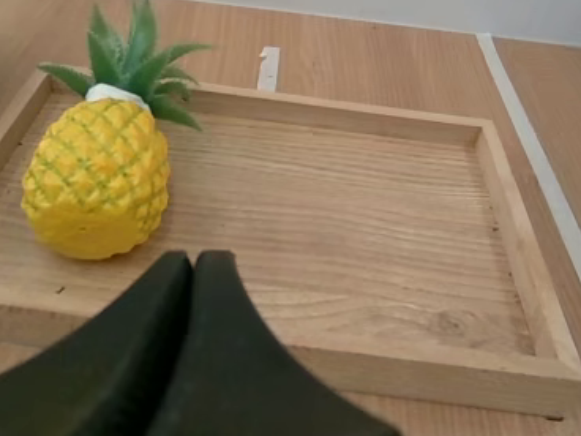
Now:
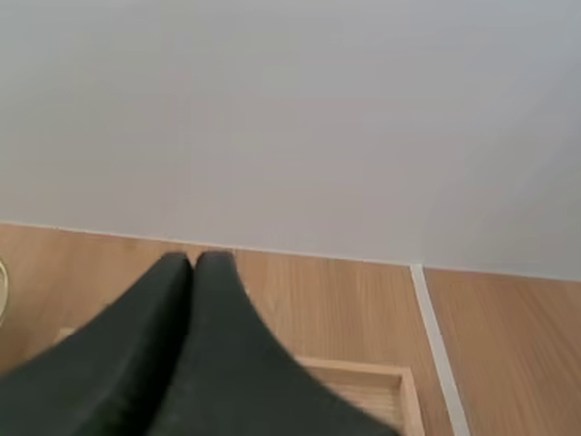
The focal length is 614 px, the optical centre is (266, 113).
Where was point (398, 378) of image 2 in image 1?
[476, 130]
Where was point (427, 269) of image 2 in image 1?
[497, 39]
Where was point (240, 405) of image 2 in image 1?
on the gripper
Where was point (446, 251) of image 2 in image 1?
[522, 17]
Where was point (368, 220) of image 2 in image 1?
out of view
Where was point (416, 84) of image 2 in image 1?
out of view
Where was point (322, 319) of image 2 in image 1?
[372, 79]
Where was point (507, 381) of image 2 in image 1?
out of view
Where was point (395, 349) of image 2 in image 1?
[464, 112]
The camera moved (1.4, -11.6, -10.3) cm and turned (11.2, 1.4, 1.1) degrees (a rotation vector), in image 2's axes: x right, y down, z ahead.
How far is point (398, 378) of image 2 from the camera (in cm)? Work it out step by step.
Match in image 1: (476, 130)
Lens distortion: small
Corrected for the turn = (476, 130) rotated by (-11.2, -1.4, -1.1) degrees = (466, 248)
Disparity in y = 248 - 378 = -130 px
Pixels from centre = 248 - 113 = 135 px
Depth = (focal length × move down - pixels from centre × move ahead) / disparity = (614 × (-11.6) - 135 × (-10.3)) / (-130) = (-7122.4 - (-1390.5)) / (-130) = -5731.9 / (-130) = 44.1 cm
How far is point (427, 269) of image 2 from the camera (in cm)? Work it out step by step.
Match in image 1: (497, 39)
Lens distortion: small
Corrected for the turn = (497, 39) rotated by (-11.2, -1.4, -1.1) degrees = (479, 155)
Disparity in y = 155 - 269 = -114 px
Pixels from centre = 155 - 113 = 42 px
Depth = (focal length × move down - pixels from centre × move ahead) / disparity = (614 × (-11.6) - 42 × (-10.3)) / (-114) = (-7122.4 - (-432.6)) / (-114) = -6689.8 / (-114) = 58.7 cm
